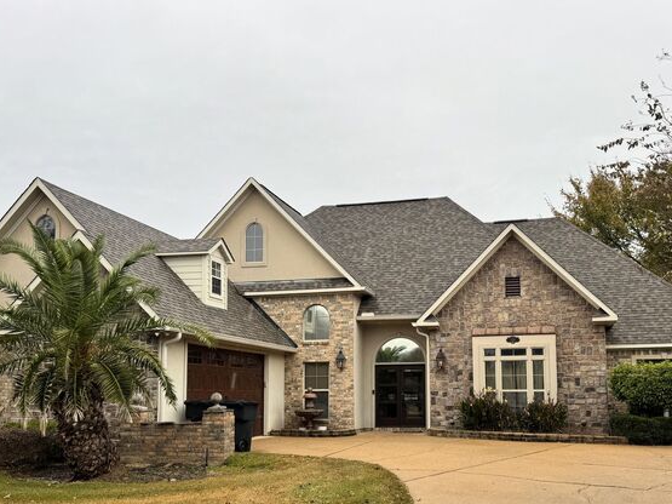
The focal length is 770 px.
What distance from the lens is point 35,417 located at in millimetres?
17219

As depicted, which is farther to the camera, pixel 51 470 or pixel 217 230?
pixel 217 230

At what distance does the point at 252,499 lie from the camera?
11.0 metres

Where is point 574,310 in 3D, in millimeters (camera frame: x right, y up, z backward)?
(6635, -1634, -21211)

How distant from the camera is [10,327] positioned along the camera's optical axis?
1436 centimetres

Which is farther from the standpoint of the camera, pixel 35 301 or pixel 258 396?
pixel 258 396

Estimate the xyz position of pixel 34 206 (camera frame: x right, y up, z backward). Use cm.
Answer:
(-795, 120, -2037)

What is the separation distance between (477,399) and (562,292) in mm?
3815

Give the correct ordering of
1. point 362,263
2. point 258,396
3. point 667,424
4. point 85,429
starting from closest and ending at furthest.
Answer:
point 85,429, point 667,424, point 258,396, point 362,263

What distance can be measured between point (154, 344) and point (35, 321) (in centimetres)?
345

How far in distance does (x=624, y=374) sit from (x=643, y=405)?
863mm

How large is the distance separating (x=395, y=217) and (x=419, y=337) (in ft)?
21.0

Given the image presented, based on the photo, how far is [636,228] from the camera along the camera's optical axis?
37797mm

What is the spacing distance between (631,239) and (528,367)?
19699 millimetres

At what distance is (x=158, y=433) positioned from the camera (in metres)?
15.7

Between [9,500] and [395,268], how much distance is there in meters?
16.2

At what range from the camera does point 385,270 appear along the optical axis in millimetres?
25802

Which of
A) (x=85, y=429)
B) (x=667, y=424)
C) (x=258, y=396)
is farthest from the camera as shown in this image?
(x=258, y=396)

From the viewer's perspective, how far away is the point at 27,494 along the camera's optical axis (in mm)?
11964

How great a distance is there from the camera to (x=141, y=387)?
47.4 feet

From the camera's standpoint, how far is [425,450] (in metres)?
17.4

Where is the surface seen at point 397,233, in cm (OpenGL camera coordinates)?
(226, 68, -2795)

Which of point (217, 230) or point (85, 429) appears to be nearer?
point (85, 429)
